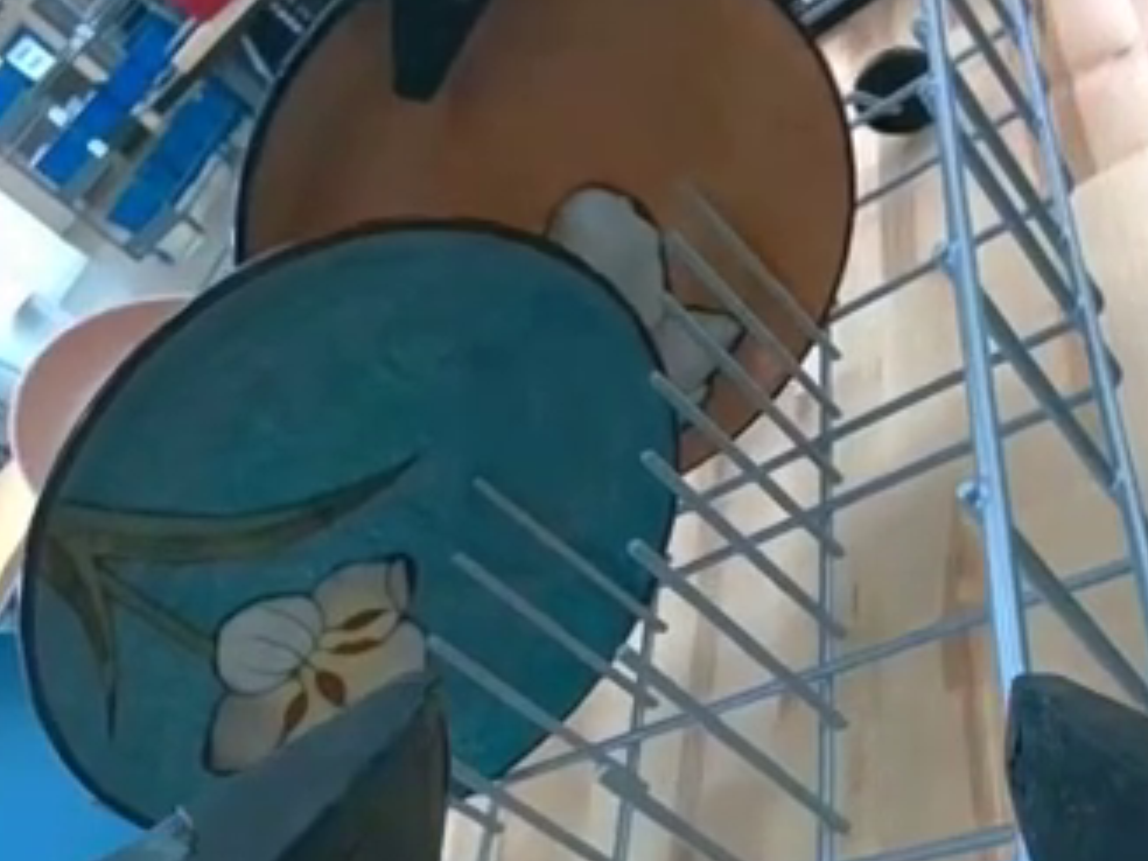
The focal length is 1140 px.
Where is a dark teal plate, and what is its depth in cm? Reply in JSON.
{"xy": [404, 369], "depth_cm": 31.5}
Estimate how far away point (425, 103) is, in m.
0.343
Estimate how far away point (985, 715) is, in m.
0.342
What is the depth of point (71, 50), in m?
5.013
